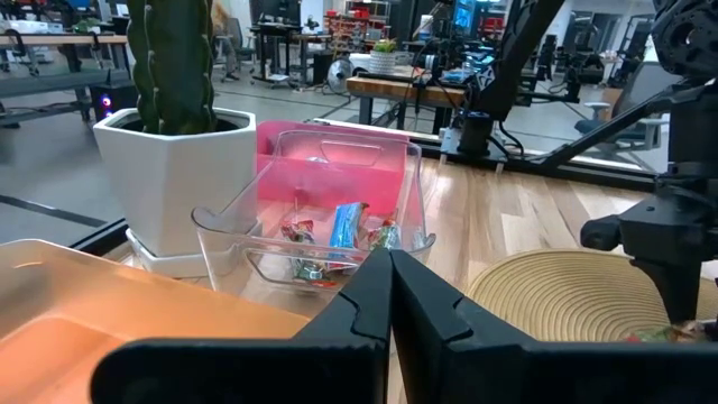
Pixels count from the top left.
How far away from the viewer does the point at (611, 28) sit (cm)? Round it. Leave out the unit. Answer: 385
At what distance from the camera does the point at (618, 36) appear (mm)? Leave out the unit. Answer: 3850
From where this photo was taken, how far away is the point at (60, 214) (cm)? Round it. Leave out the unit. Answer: 202
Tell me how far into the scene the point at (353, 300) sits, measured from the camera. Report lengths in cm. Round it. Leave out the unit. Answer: 7
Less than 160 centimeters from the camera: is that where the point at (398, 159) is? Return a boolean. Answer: true
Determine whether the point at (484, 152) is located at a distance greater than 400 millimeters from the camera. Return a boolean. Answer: true
